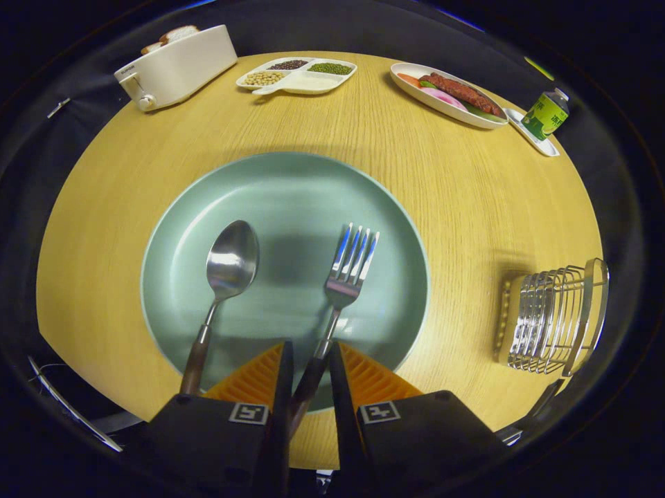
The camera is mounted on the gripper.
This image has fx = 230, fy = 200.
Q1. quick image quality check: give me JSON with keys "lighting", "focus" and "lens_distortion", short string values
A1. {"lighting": "bright on the table, dark around the edges", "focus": "mostly sharp", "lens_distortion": "strong fisheye"}

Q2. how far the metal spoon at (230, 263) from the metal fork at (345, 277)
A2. 8.1 cm

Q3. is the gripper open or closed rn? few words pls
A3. Nearly closed, small gap

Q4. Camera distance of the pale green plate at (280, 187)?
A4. 16.9 cm

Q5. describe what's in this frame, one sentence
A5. A gripper reaches over a light wood table at the handle of a fork lying beside a spoon on a big pale green plate, with a white toaster, a divided dish of beans, a plate of food, a green container and a wire rack around it.

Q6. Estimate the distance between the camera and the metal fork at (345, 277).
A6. 15.3 cm

